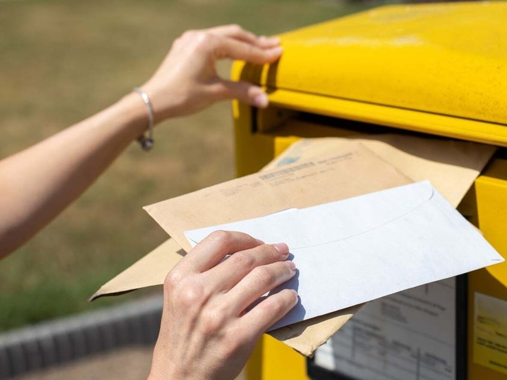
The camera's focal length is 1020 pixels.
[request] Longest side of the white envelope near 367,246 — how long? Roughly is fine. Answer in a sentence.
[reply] It comes to about 232 mm.
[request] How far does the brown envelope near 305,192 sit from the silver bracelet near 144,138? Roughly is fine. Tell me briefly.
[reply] roughly 305 mm
